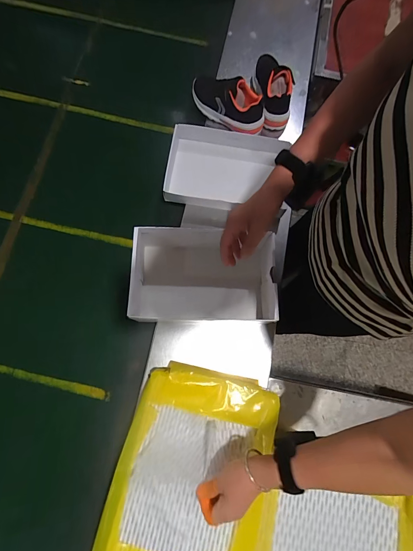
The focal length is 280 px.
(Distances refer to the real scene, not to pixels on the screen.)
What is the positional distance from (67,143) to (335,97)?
0.733m

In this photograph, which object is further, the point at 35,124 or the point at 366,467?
the point at 35,124

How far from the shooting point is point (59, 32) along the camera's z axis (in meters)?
0.896

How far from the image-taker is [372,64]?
13.83 inches

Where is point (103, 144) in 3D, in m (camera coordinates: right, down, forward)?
(-0.300, -0.383, 0.829)

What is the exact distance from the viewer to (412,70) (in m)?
0.248

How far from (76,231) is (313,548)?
841 millimetres

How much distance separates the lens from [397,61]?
347 millimetres

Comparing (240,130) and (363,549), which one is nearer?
(363,549)

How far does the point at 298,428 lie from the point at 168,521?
0.310 m

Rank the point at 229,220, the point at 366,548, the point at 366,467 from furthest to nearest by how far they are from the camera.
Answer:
1. the point at 366,548
2. the point at 229,220
3. the point at 366,467

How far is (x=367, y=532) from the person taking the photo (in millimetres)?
541

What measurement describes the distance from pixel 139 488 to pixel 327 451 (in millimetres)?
351

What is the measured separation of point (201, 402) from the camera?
1.771 feet

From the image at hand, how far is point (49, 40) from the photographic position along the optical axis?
36.47 inches

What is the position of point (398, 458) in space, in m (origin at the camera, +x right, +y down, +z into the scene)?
(0.212, 0.202, 0.313)

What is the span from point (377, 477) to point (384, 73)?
0.489m

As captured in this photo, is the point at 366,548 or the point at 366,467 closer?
the point at 366,467

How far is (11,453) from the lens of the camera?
0.652 m

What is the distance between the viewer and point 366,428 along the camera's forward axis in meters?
0.374

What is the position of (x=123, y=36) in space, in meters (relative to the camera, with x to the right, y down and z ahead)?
(-0.260, -0.750, 0.885)

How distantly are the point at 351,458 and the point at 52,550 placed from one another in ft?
2.016

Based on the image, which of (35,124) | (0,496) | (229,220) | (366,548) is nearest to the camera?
(229,220)
